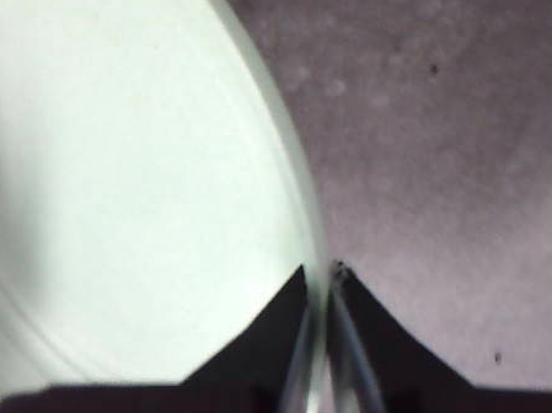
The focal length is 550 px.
- far object the spot at pixel (347, 231) vs the spot at pixel (229, 33): the spot at pixel (347, 231)
- the spot at pixel (0, 237) camera range: 217 mm
- depth reading for the spot at pixel (441, 92): 297 mm
